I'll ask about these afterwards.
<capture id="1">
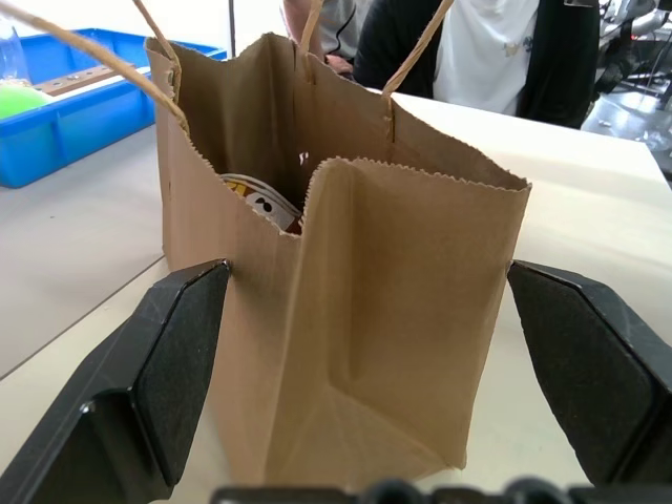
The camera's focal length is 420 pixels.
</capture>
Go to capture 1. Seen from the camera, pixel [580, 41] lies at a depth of 849mm.
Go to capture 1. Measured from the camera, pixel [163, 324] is 68mm away.
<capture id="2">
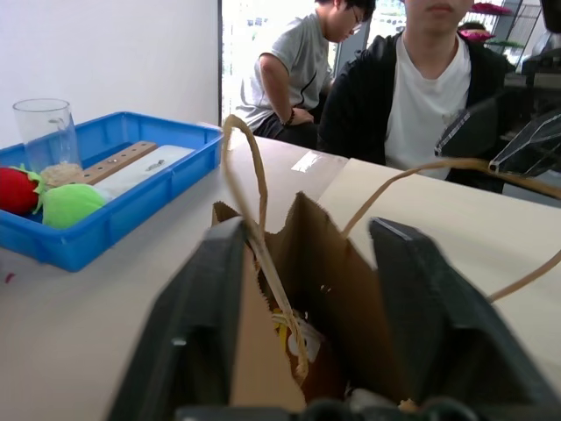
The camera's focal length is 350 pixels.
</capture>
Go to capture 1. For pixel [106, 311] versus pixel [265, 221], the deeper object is pixel [106, 311].
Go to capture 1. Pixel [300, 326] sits 105mm from the camera.
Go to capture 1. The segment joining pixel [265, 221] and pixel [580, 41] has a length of 1017mm.
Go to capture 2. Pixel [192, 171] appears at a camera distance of 549mm.
